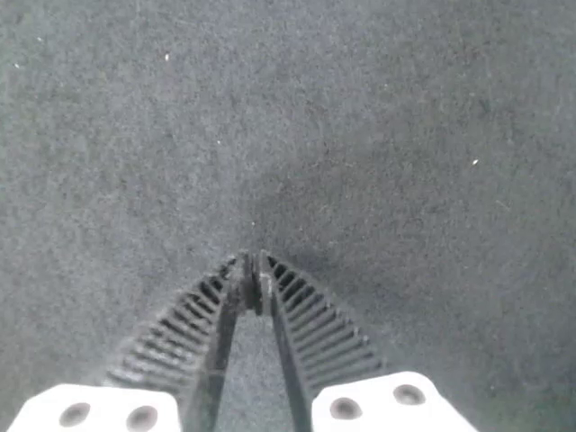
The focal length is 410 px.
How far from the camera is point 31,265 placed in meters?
0.134

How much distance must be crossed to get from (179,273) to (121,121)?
0.171ft

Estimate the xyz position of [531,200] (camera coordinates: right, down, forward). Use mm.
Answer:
(77, -3, 128)

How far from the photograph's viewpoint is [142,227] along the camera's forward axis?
13.2 cm

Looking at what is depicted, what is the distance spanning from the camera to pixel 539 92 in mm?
126

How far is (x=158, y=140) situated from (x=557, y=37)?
12.8 centimetres

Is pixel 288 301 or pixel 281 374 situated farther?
pixel 281 374

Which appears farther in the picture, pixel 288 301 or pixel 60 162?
pixel 60 162

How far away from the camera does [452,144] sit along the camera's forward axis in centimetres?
12.8

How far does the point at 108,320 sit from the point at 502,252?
128mm

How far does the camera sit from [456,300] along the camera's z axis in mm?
130

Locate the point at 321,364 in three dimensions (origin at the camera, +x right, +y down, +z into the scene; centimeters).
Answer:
(0.8, 3.2, 8.5)

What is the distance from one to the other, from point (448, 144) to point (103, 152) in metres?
0.109

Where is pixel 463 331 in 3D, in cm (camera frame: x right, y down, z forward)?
(5.7, 3.9, 13.0)

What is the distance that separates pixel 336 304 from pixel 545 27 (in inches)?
4.23

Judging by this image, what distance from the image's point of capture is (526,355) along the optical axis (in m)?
0.130

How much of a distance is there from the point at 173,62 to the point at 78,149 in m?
0.041

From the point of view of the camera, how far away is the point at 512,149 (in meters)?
0.127

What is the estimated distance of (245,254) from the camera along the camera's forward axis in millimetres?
126

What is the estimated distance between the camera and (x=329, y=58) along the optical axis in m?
0.128
